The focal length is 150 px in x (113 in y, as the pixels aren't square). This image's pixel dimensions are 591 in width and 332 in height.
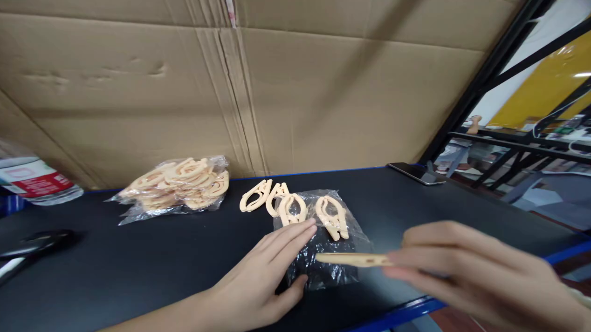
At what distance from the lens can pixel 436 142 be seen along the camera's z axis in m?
0.502

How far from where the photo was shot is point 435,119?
45.0 centimetres

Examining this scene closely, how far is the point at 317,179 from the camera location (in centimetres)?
67.0

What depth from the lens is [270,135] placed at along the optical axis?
39.6cm

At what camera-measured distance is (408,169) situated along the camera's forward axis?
1.827 ft

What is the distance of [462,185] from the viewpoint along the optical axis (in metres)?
0.427

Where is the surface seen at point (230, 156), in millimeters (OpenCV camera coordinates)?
(-184, -36, 435)

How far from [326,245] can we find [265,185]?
0.233 meters

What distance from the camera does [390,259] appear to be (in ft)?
0.362

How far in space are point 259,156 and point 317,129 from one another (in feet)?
0.633

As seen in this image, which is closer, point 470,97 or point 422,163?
point 470,97

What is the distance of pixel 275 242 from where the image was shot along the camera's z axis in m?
0.194

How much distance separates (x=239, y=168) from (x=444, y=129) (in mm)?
699

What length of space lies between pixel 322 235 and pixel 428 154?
587 millimetres

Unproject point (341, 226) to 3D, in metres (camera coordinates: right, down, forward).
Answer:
(0.087, 0.149, 0.271)

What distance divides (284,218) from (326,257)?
136 mm

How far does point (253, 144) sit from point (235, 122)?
8.1 centimetres

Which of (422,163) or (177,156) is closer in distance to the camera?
(177,156)

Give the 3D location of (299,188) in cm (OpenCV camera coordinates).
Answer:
(1.9, 13.5, 67.3)

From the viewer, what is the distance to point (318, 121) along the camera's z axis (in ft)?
1.295
